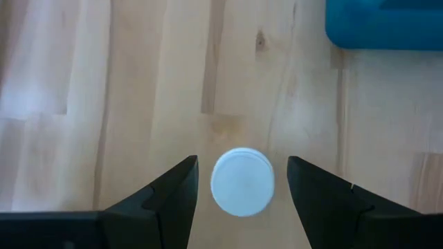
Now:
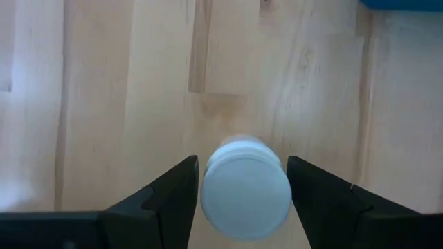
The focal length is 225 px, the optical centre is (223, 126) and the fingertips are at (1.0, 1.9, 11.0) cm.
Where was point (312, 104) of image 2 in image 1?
[299, 122]
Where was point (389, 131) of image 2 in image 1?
[363, 142]
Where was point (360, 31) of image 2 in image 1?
[334, 64]
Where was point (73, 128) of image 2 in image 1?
[110, 143]
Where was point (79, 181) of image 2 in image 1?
[113, 185]
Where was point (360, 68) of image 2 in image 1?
[336, 93]
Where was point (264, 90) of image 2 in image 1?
[260, 112]
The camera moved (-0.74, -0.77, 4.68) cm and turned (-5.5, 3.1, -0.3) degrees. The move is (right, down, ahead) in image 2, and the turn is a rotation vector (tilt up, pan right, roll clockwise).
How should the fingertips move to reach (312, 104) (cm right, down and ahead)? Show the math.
Match in image 1: (299, 122)
Lens distortion: small
Without the rotation = (299, 122) rotated by (5.5, -3.1, 0.3) degrees = (286, 101)
Disparity in x = 286 - 312 = -26 px
Pixels from centre = 286 - 223 = 63 px
Depth = (focal length * move right - pixels from centre * move ahead) / disparity = (225 * (-0.74) - 63 * 4.68) / (-26) = (-166.5 - 294.84) / (-26) = -461.34 / (-26) = 17.7 cm
Right of the camera = (x - centre x) * depth / focal length = (312 - 223) * 17.7 / 225 = 7.0 cm
Down from the camera = (y - centre y) * depth / focal length = (104 - 126) * 17.7 / 225 = -1.7 cm
From the fingertips = (right, down, depth) - fingertips = (7.0, -1.7, 17.7) - (1.0, 1.9, 11.0) = (6.0, -3.6, 6.7) cm
If I closed now, would that point be between the fingertips? no
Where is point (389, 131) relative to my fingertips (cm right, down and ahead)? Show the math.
Match in image 1: (363, 142)
Lens distortion: small
Without the rotation = (363, 142) rotated by (5.5, -3.1, 0.3) degrees = (346, 121)
Disparity in x = 346 - 389 = -43 px
Pixels from centre = 346 - 223 = 123 px
Depth = (focal length * move right - pixels from centre * move ahead) / disparity = (225 * (-0.74) - 123 * 4.68) / (-43) = (-166.5 - 575.64) / (-43) = -742.14 / (-43) = 17.3 cm
Right of the camera = (x - centre x) * depth / focal length = (389 - 223) * 17.3 / 225 = 12.8 cm
Down from the camera = (y - centre y) * depth / focal length = (131 - 126) * 17.3 / 225 = 0.4 cm
From the fingertips = (right, down, depth) - fingertips = (12.8, 0.4, 17.3) - (1.0, 1.9, 11.0) = (11.8, -1.5, 6.3) cm
If I closed now, would that point be between the fingertips? no
